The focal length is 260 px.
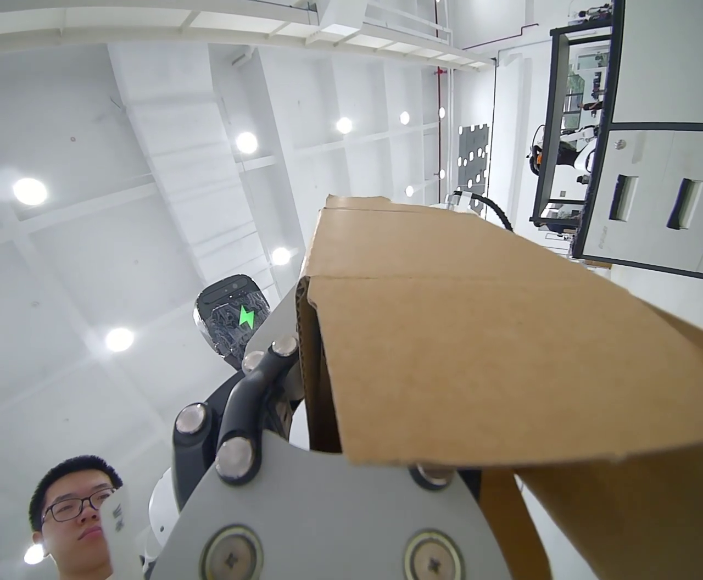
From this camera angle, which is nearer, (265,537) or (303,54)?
(265,537)

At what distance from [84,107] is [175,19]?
148.9cm

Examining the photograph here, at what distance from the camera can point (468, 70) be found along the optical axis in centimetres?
574.1

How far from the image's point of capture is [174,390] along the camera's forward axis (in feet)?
13.169

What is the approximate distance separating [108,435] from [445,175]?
837.3 cm

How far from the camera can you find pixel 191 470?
6.6 cm

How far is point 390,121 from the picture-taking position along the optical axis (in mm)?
5406

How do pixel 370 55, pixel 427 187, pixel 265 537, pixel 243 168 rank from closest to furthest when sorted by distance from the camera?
pixel 265 537
pixel 243 168
pixel 370 55
pixel 427 187

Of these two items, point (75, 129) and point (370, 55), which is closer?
point (75, 129)

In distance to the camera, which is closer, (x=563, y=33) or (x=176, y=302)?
(x=563, y=33)

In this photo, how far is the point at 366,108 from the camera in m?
4.984

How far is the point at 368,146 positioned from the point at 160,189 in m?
3.754

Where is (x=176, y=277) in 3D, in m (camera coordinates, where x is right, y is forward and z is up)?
(-2.318, 3.689, 0.095)

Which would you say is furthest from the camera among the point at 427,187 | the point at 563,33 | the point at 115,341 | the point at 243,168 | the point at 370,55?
the point at 427,187

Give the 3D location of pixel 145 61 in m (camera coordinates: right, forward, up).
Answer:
(-2.276, 2.862, 2.628)

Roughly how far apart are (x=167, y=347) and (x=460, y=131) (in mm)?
7657

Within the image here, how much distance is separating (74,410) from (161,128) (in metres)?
3.742

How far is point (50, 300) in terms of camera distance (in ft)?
9.289

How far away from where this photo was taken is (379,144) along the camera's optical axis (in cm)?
533.9

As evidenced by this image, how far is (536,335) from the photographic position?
0.073 m

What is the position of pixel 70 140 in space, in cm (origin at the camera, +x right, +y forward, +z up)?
(-302.4, 272.9, 162.2)

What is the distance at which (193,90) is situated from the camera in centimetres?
323.2

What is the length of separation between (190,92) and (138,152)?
3.333ft
